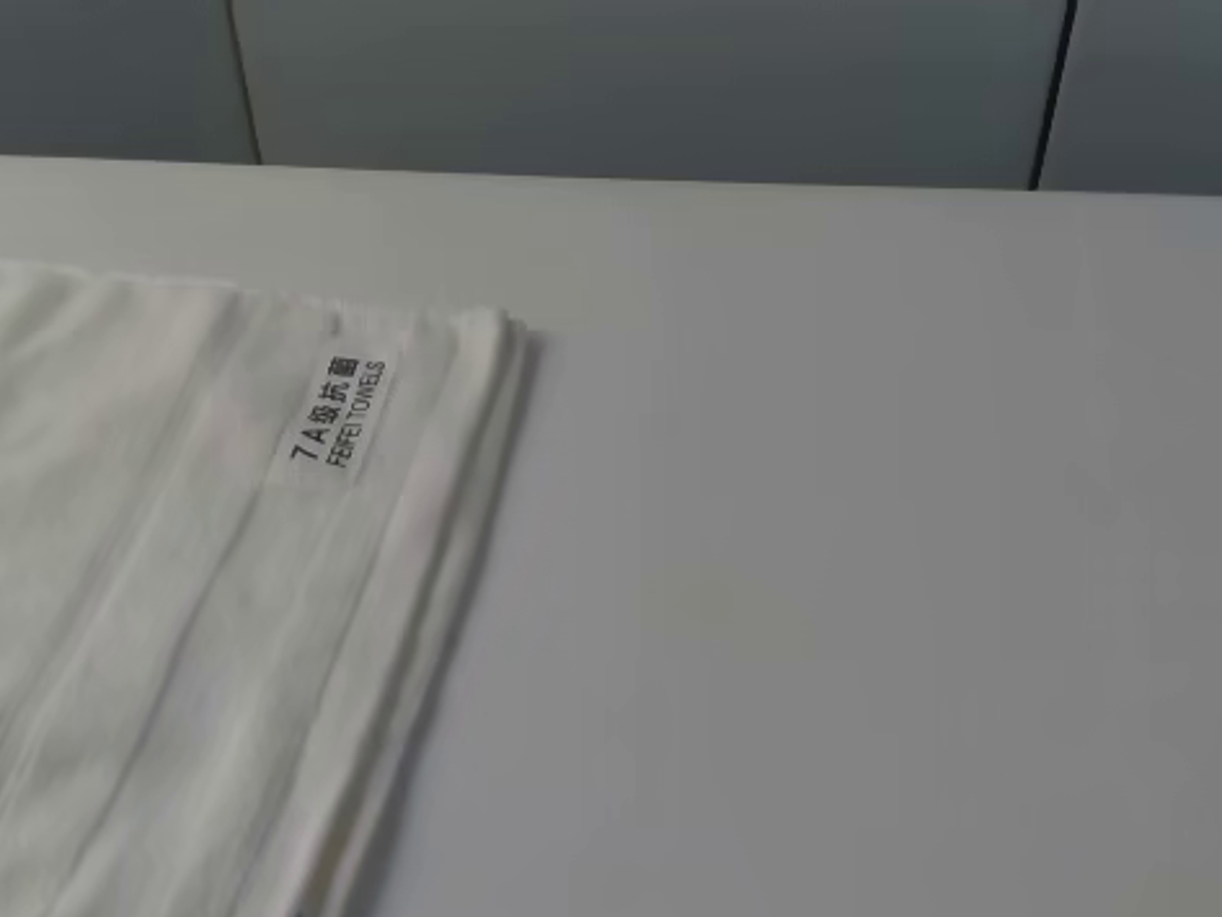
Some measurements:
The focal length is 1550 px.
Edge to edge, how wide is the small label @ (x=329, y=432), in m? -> Something like 0.03 m.
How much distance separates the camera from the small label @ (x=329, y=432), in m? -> Approximately 0.54 m.
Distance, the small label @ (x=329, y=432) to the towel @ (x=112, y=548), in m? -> I'd say 0.08 m.
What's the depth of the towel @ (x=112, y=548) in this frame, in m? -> I'd say 0.51 m.
